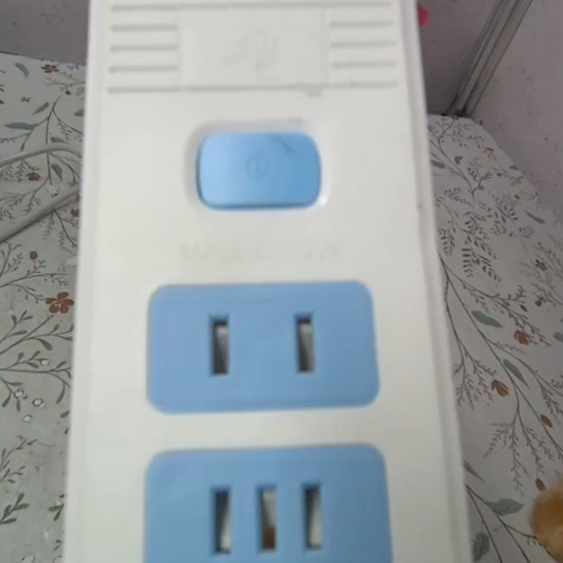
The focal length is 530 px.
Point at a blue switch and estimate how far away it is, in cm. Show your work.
Pixel: (256, 171)
Endpoints: (197, 170), (319, 170)
Size in pixels = 319 - 197 = 122 px
True size ~ 2.0 cm
Depth = focal length * true size / size in pixels = 530 * 2.0 / 122 = 8.7 cm
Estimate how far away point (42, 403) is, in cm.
33.8
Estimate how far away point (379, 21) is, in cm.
9.1
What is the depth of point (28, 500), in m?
0.299
